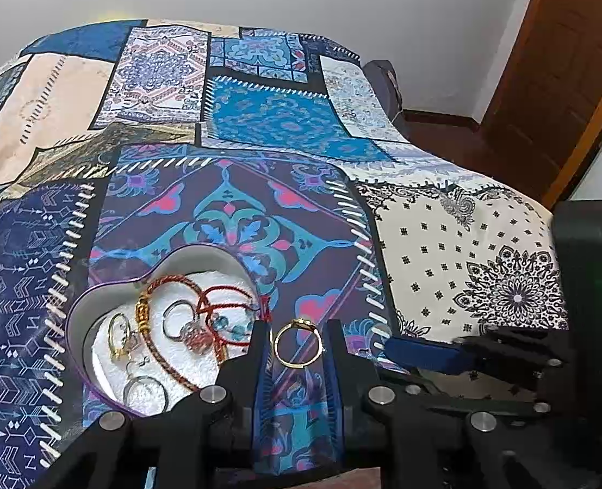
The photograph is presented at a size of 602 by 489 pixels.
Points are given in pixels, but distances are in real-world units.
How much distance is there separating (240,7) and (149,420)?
1446mm

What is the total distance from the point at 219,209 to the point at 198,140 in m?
0.13

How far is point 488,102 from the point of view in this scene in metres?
1.79

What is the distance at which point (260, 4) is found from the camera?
1.10 meters

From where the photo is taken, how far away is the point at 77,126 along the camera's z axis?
380 mm

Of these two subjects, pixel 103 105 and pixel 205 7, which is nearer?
pixel 103 105

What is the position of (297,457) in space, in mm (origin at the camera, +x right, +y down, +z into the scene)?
(-2, 107, 143)

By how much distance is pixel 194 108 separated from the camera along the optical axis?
1.539 ft

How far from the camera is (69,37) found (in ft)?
1.43

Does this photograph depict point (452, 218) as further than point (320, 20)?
No

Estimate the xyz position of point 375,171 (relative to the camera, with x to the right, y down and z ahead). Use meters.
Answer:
(0.081, -0.080, 0.351)

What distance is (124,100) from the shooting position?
0.44 metres

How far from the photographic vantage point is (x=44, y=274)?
163mm

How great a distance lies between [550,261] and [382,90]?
53.68 inches

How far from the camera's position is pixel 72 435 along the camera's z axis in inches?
4.56

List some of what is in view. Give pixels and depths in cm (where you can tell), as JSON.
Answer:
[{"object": "patchwork quilt", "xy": [244, 142]}, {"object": "gold ring", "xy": [298, 344]}, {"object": "purple heart-shaped tin", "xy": [80, 332], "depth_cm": 13.2}, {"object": "wooden door", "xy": [581, 33]}]

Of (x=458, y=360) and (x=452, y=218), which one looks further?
(x=452, y=218)

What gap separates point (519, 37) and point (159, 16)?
193.3cm
